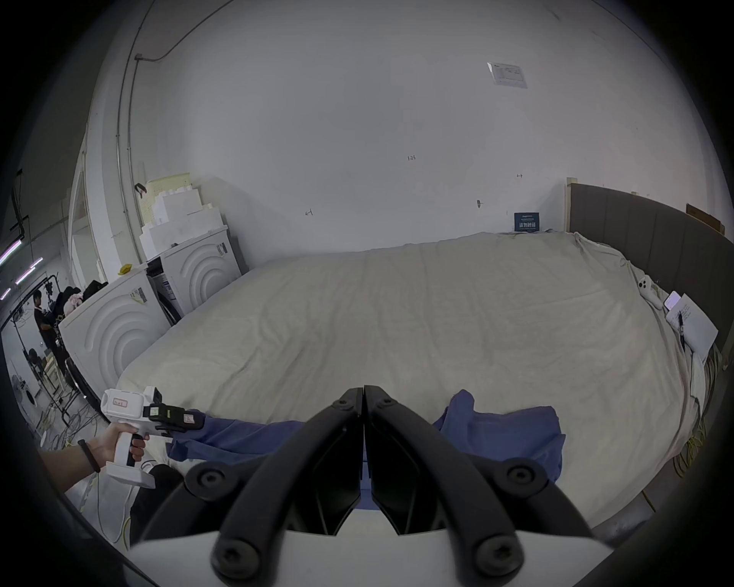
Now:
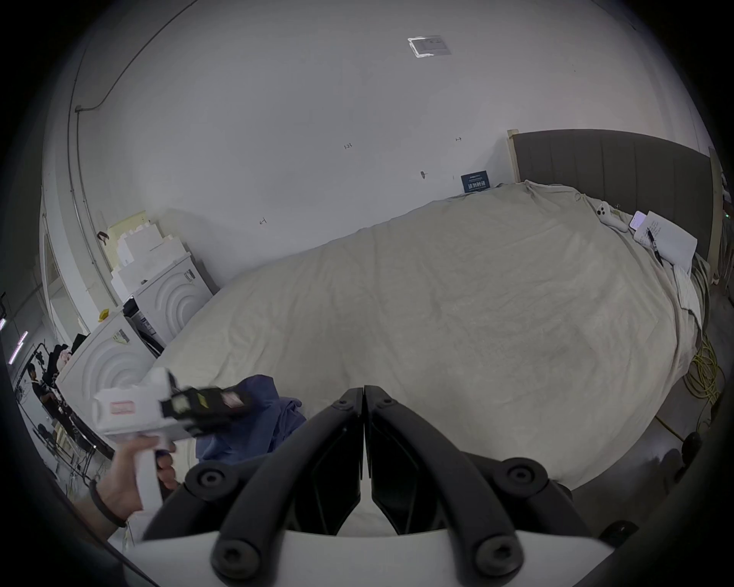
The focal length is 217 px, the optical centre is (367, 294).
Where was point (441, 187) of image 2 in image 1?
[493, 220]
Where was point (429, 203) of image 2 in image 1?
[479, 234]
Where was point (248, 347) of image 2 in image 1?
[281, 346]
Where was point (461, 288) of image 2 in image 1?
[512, 338]
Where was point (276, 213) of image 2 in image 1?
[324, 208]
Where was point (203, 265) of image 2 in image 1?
[237, 242]
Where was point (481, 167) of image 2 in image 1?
[534, 208]
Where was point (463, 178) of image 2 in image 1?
[516, 215]
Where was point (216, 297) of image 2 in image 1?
[244, 278]
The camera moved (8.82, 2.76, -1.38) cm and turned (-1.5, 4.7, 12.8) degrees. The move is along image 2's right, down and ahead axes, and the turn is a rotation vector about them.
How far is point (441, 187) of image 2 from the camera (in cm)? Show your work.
Match in image 1: (493, 220)
Lens distortion: too large to triangulate
Depth by eye ≈ 109.7 cm
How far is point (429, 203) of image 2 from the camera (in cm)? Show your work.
Match in image 1: (479, 234)
Lens distortion: too large to triangulate
Depth by eye ≈ 110.1 cm
